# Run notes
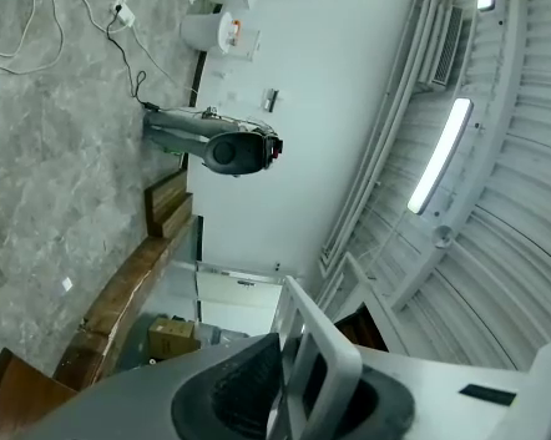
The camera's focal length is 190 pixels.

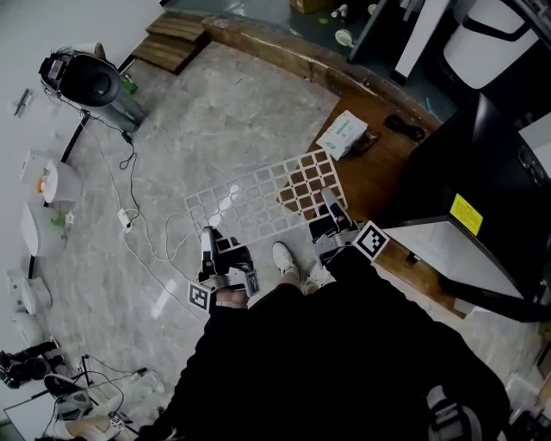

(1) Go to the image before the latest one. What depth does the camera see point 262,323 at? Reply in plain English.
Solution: The scene depth at point 262,323 is 4.21m.
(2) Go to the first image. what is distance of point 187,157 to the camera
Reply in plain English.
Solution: Point 187,157 has a depth from the camera of 2.53m.
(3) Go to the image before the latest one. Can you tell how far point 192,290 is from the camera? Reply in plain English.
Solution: The estimated depth of point 192,290 from the camera is 3.20m.
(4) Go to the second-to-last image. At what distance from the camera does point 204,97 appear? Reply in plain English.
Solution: Looking through the camera, point 204,97 is about 2.24m away.
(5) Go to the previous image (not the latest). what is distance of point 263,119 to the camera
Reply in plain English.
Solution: Point 263,119 lies at roughly 2.43m from the camera.
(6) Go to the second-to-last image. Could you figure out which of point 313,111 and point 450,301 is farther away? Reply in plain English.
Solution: Of point 313,111 and point 450,301, the more distant from the viewpoint is point 313,111.
